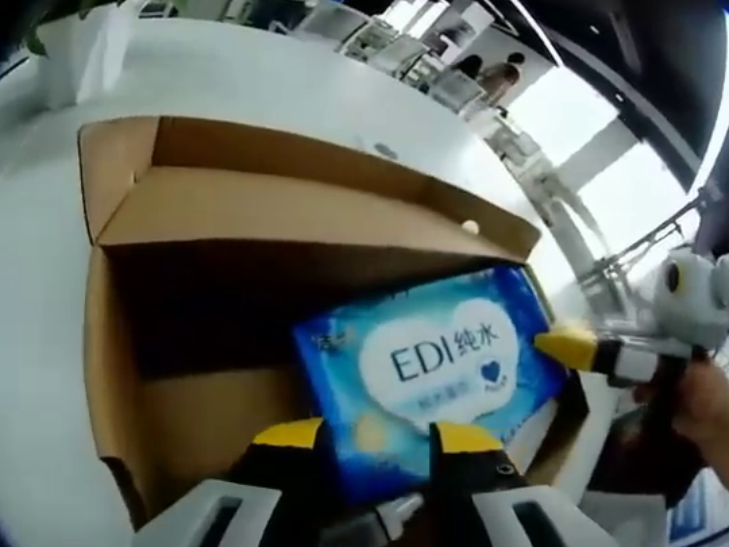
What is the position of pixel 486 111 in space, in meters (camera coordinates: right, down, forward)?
(1.440, -1.984, 2.819)

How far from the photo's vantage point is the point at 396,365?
142 millimetres

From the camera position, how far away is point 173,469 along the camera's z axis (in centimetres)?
9.4

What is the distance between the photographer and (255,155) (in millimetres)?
211

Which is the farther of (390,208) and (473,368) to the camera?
(390,208)

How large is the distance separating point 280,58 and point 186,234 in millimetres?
571

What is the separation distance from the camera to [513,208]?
2.122 ft

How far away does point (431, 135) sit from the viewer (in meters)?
0.593

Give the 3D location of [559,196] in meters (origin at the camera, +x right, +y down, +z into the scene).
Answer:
(3.125, -1.293, 3.712)

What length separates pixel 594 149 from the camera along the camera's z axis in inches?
124.64

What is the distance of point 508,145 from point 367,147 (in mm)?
4531

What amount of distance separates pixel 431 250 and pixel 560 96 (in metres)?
5.641

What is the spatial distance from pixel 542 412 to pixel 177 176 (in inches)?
12.27

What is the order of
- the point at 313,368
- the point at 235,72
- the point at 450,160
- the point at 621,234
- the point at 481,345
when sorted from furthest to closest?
the point at 621,234 > the point at 450,160 > the point at 235,72 > the point at 481,345 > the point at 313,368

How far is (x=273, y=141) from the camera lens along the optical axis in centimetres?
21.2

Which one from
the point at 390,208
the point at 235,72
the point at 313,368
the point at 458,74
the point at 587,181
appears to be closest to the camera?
the point at 313,368

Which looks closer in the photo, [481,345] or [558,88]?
[481,345]

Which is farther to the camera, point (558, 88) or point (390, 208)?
point (558, 88)

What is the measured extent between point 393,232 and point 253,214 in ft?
0.247

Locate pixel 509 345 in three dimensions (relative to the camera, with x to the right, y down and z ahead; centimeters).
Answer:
(9.6, 4.7, 16.7)

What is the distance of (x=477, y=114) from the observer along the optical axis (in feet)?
9.302

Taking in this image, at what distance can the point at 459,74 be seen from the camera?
218.6 centimetres

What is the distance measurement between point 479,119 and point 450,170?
336.0cm
